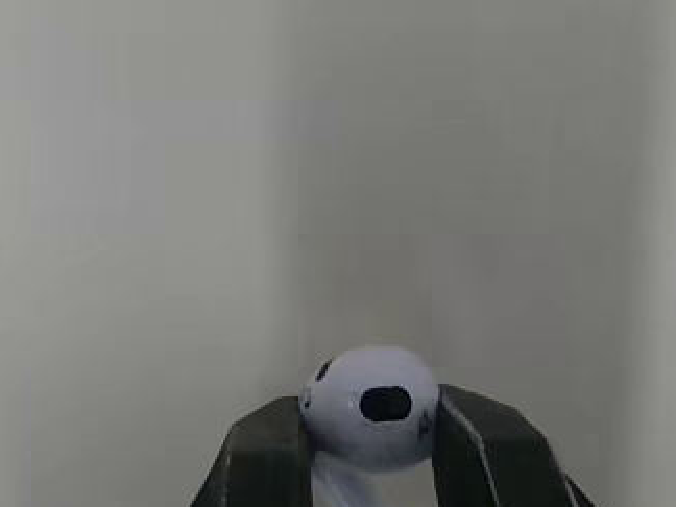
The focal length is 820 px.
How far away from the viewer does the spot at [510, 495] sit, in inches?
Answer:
Close to 3 inches.
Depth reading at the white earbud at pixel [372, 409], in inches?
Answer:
4 inches from the camera.
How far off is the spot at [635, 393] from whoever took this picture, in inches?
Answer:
I'd say 5 inches.
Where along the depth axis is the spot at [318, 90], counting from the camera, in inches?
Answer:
The spot at [318, 90] sits about 4 inches away.
